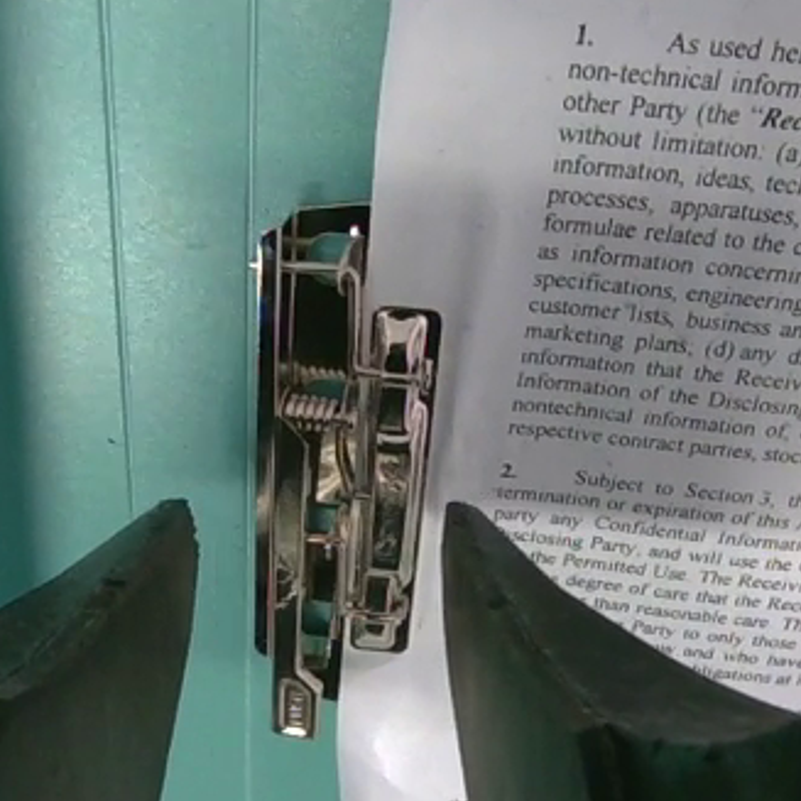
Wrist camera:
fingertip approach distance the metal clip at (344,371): 1.5cm
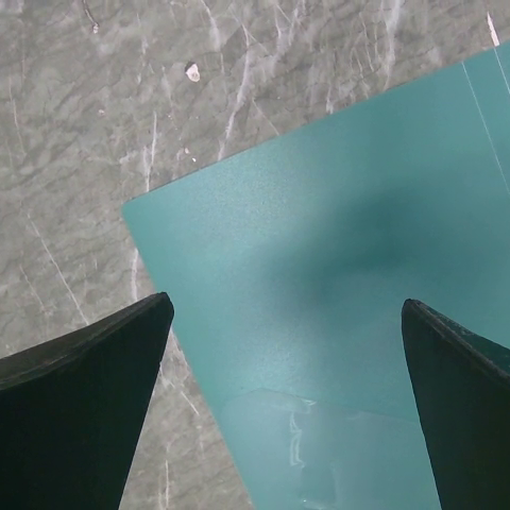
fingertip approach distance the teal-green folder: 11.7cm
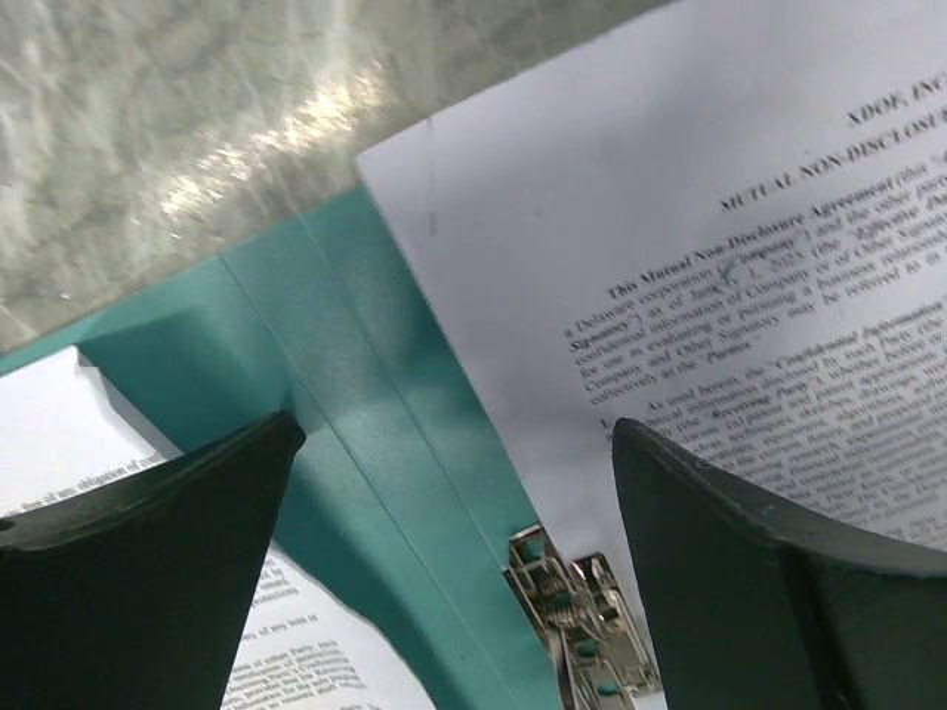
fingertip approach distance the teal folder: 1.3cm
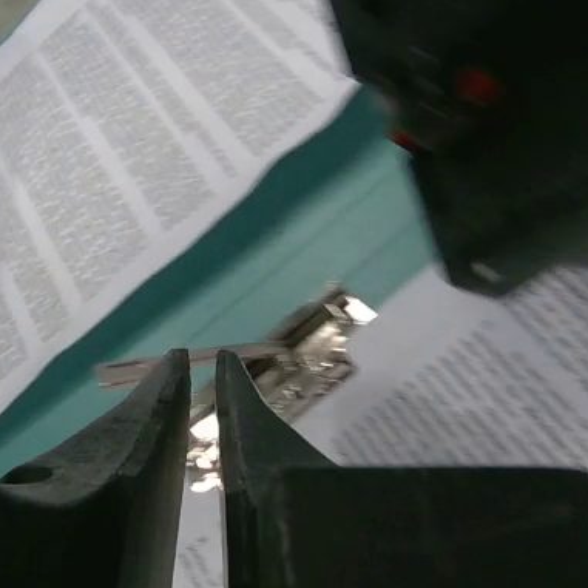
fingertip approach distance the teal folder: 8.7cm
